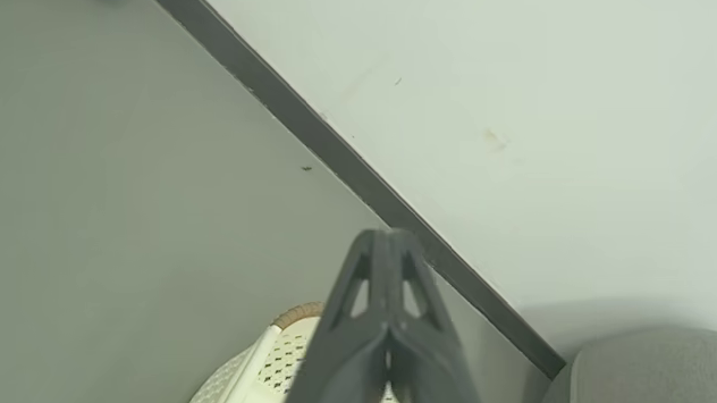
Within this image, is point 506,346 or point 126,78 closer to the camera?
point 126,78

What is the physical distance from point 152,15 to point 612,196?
1.989 feet

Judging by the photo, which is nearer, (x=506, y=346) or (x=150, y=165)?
(x=150, y=165)

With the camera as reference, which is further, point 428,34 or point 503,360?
point 503,360

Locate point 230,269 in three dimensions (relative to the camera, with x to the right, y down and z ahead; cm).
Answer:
(-13.7, 7.6, 60.8)

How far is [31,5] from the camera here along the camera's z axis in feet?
1.95

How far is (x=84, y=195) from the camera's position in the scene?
539mm

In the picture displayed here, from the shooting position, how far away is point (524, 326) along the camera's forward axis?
2.744 feet

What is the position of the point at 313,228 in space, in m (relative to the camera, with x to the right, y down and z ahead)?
(-0.055, 0.037, 0.716)

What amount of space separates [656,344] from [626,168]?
0.26 meters

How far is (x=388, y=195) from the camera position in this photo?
776 millimetres

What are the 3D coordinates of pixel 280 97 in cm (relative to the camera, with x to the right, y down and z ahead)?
(-9.9, -13.6, 73.8)

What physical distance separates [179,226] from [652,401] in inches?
23.25

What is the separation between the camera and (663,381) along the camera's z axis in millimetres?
652

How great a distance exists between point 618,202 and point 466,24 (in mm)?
285

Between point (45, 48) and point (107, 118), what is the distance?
3.64 inches

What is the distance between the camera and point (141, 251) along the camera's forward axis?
21.70 inches

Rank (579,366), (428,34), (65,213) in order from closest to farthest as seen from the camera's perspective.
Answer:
1. (65,213)
2. (428,34)
3. (579,366)

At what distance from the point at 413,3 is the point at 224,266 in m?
0.35

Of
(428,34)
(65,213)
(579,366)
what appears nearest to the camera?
(65,213)

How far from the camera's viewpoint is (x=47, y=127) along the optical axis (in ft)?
1.79

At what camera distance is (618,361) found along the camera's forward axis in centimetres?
72.2

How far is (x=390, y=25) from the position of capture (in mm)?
633
